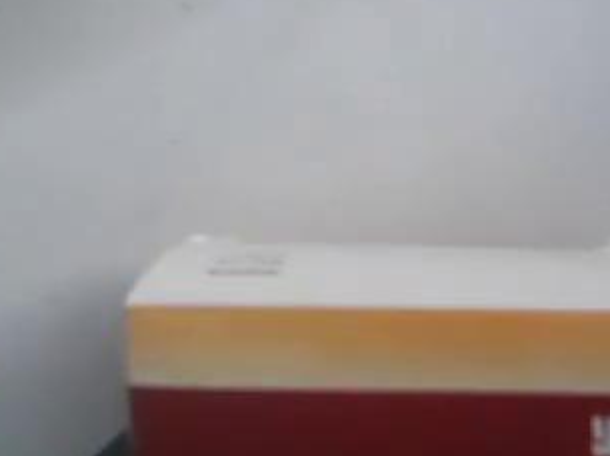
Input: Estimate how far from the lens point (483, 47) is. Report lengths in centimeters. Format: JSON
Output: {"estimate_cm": 13.1}
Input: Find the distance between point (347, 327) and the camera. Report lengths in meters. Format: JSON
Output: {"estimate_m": 0.089}
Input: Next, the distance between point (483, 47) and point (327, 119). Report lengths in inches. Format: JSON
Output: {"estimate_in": 0.9}
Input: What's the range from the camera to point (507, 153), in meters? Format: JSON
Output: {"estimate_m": 0.133}
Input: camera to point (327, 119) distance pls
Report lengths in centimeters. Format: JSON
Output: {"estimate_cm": 13.1}
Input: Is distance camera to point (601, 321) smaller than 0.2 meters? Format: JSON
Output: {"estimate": true}
